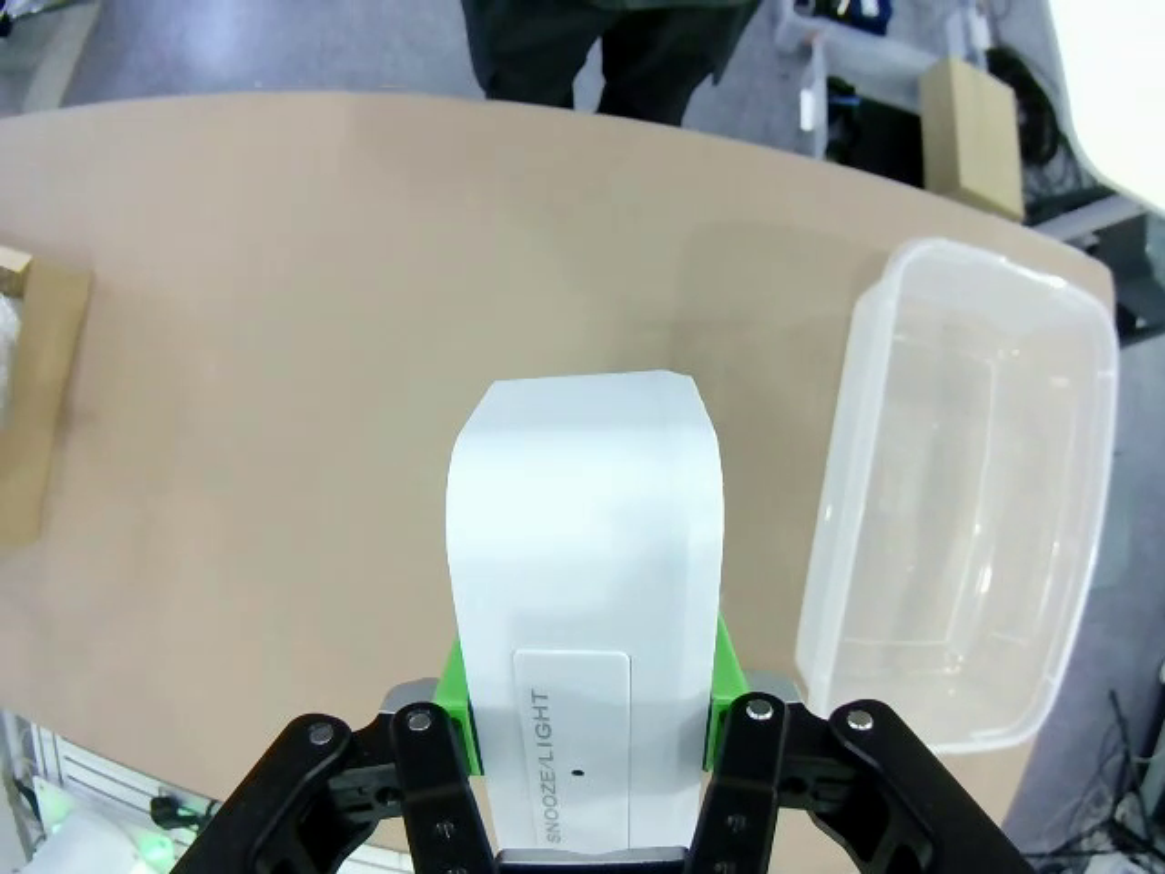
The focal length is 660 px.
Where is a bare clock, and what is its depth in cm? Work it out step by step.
Position in the image: (585, 603)
Endpoints: (455, 612), (718, 612)
Apparent size = 718 - 455 = 263 px
Actual size ≈ 4.3 cm
Depth = focal length · actual size / apparent size = 660 · 4.3 / 263 = 10.8 cm
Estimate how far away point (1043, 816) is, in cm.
145.9
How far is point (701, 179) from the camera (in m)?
0.453
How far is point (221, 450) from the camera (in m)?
0.451
